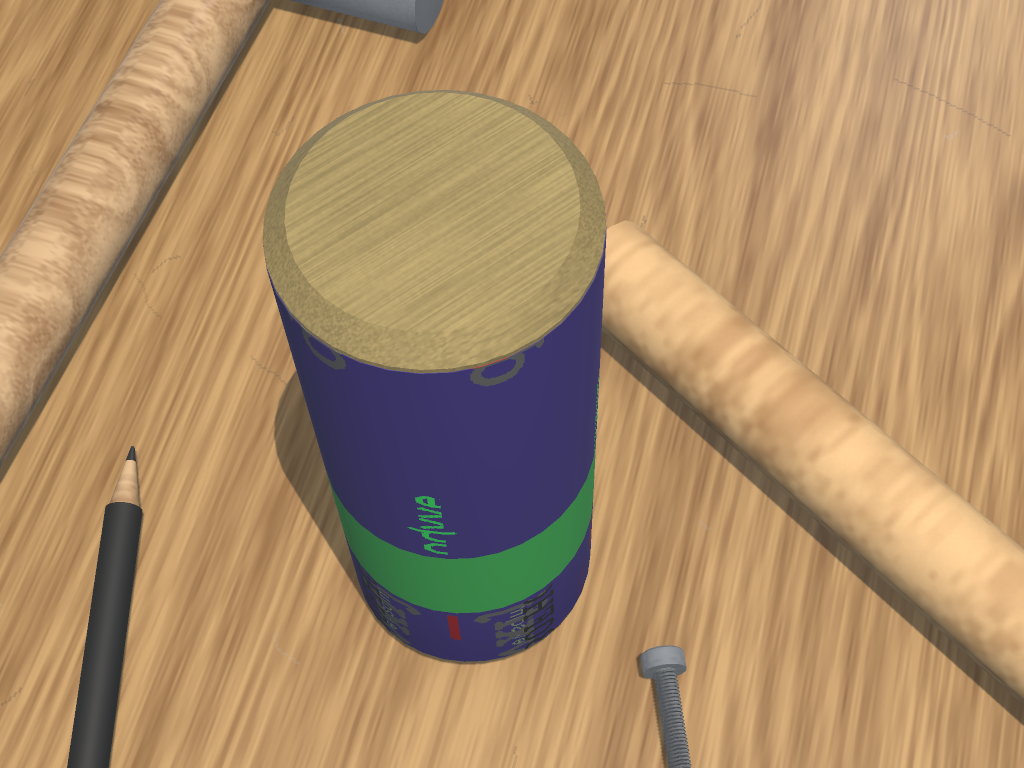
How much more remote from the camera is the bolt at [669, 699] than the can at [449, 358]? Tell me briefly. Close to 10.2 cm.
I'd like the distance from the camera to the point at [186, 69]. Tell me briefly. About 39.2 cm.
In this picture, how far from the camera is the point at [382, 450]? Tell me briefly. The depth is 24.5 cm.
